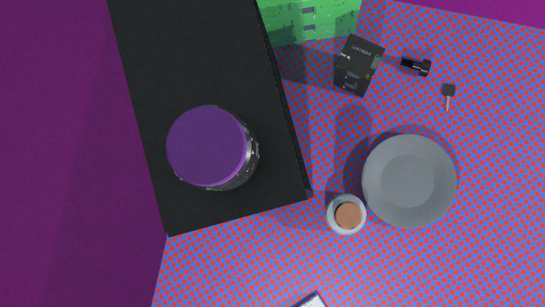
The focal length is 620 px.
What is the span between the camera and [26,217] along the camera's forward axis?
7.326ft

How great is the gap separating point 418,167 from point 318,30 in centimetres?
36.5

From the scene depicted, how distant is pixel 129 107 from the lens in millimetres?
2230

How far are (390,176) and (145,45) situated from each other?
743 millimetres

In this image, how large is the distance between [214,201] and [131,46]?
211 mm

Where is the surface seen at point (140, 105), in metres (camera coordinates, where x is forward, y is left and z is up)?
(0.734, 0.157, 0.057)

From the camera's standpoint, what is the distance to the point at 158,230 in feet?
7.195

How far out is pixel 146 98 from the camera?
2.409 feet

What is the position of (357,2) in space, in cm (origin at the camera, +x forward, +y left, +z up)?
(113.1, -15.7, 27.9)

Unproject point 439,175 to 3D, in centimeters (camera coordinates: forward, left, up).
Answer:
(132.0, -36.0, -4.7)

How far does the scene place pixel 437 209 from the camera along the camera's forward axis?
130.7cm

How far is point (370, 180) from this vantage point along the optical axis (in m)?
1.325

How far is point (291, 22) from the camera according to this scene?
1.199m

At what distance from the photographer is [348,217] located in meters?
1.136

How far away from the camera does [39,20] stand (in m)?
2.277

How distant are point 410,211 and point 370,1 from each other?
18.57 inches
